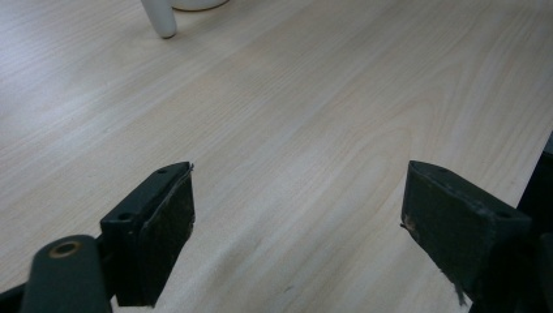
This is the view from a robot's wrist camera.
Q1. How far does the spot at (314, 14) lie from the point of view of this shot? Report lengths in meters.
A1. 0.233 meters.

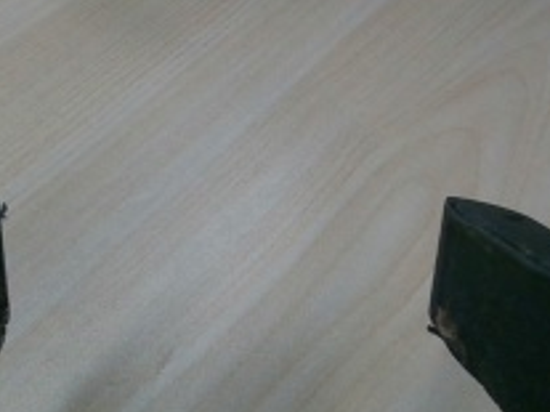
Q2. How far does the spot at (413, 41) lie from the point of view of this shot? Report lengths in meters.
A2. 0.193 meters.

